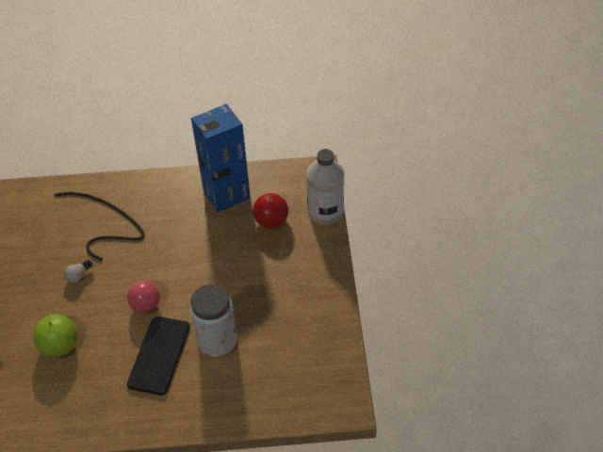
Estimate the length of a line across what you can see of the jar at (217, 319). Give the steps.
True span ≈ 6.5 cm
Edge pixels: (193, 324), (232, 316)
Span in the image = sqrt((232 - 193)^2 + (324 - 316)^2) = 40 px
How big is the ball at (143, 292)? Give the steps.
True span ≈ 5.5 cm
Edge pixels: (143, 281), (143, 313)
Span in the image = 313 - 281 = 32 px
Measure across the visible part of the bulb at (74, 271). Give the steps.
True span ≈ 5.3 cm
Edge pixels: (67, 279), (87, 259)
Span in the image = sqrt((87 - 67)^2 + (279 - 259)^2) = 28 px
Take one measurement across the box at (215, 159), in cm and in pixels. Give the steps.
True span ≈ 8.8 cm
Edge pixels: (199, 162), (245, 154)
Span in the image = sqrt((245 - 199)^2 + (162 - 154)^2) = 47 px
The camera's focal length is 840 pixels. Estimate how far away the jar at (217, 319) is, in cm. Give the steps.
Distance = focal length * true span / span in the image = 840 * 6.5 / 40 = 136.5 cm
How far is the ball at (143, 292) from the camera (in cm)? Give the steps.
Distance = focal length * true span / span in the image = 840 * 5.5 / 32 = 144.4 cm
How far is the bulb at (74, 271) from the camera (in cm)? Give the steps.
Distance = focal length * true span / span in the image = 840 * 5.3 / 28 = 159.0 cm
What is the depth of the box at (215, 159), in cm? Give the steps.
Distance = focal length * true span / span in the image = 840 * 8.8 / 47 = 157.3 cm
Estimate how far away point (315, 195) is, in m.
1.54
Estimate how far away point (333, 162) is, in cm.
150.2
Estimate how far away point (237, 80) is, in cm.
287.5
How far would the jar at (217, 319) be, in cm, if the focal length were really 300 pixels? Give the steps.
Distance = focal length * true span / span in the image = 300 * 6.5 / 40 = 48.8 cm
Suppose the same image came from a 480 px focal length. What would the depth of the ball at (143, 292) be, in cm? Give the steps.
Distance = focal length * true span / span in the image = 480 * 5.5 / 32 = 82.5 cm
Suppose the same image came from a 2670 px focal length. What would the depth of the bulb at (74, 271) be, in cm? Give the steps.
Distance = focal length * true span / span in the image = 2670 * 5.3 / 28 = 505.4 cm
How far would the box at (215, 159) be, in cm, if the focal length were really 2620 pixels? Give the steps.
Distance = focal length * true span / span in the image = 2620 * 8.8 / 47 = 490.6 cm
